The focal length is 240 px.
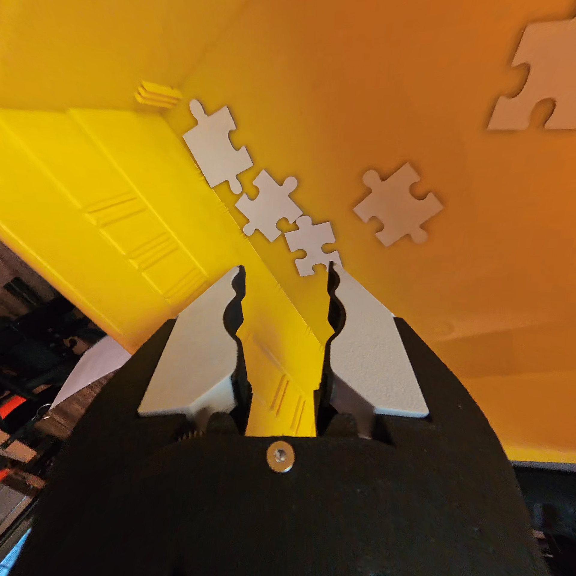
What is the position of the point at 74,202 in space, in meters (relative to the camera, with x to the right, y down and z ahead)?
(-0.086, -0.034, 0.097)

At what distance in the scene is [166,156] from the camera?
0.442 feet

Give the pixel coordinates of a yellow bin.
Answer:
[405, 311]

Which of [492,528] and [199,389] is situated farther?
[199,389]

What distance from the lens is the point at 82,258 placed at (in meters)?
0.095

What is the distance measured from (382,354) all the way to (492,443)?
0.102 ft

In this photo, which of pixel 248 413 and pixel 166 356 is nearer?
pixel 166 356

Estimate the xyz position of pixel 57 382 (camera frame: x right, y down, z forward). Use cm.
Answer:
(-119.5, 49.0, 125.1)

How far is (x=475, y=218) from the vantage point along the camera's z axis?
4.83 inches

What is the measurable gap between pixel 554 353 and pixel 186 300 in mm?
222

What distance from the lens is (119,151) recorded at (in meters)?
0.116

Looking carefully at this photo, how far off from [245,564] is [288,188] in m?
0.144

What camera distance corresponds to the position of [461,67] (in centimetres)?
9.5

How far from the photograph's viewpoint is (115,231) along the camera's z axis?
10.6 centimetres

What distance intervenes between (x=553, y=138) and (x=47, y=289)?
2.313 metres

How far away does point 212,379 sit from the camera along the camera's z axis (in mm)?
70

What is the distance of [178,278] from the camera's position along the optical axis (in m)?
0.124

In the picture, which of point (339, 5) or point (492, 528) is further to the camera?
point (339, 5)
